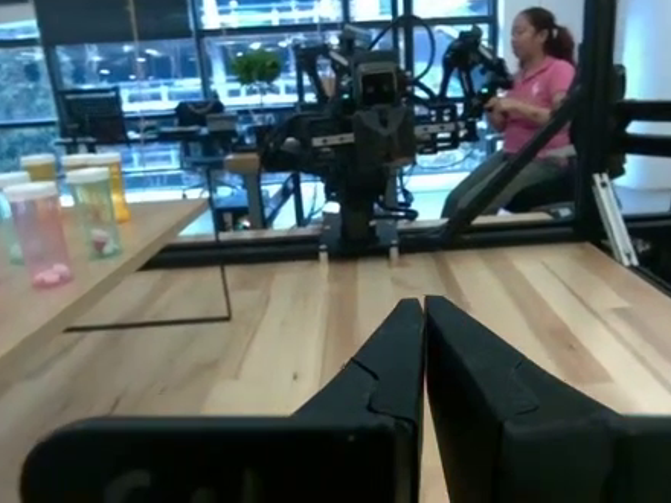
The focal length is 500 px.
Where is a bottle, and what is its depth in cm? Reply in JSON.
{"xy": [35, 200], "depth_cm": 28.5}
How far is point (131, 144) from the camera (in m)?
4.251
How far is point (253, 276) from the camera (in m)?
0.711
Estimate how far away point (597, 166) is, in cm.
74.3
